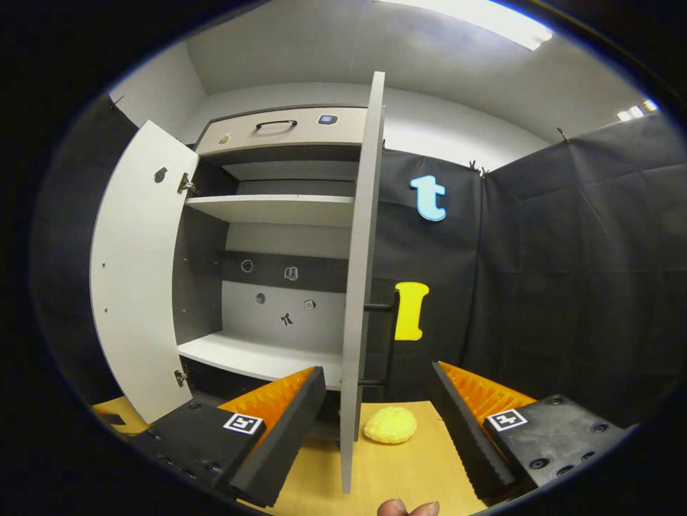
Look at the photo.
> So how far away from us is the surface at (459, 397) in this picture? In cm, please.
8.4 centimetres
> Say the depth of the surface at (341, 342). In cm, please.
73.3 centimetres
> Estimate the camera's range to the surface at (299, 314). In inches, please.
29.4 inches
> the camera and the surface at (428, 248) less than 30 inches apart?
no
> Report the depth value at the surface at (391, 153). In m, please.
1.112 metres
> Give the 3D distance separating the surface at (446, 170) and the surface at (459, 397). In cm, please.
130.1 centimetres
